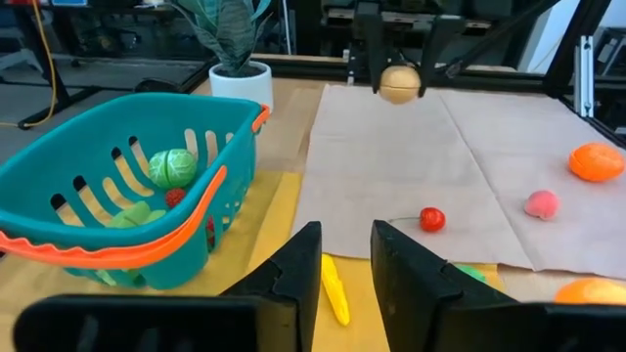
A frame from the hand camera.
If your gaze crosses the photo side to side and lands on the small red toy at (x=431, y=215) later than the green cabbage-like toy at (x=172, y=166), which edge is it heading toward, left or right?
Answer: right
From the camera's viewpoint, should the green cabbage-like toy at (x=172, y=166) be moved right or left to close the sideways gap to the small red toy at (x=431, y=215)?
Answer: right
